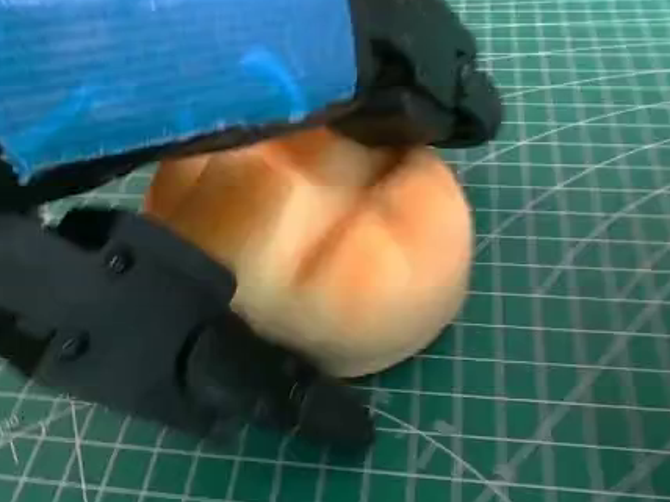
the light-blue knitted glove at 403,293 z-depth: Not in this picture
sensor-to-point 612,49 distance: 23 centimetres
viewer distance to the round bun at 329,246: 12 centimetres
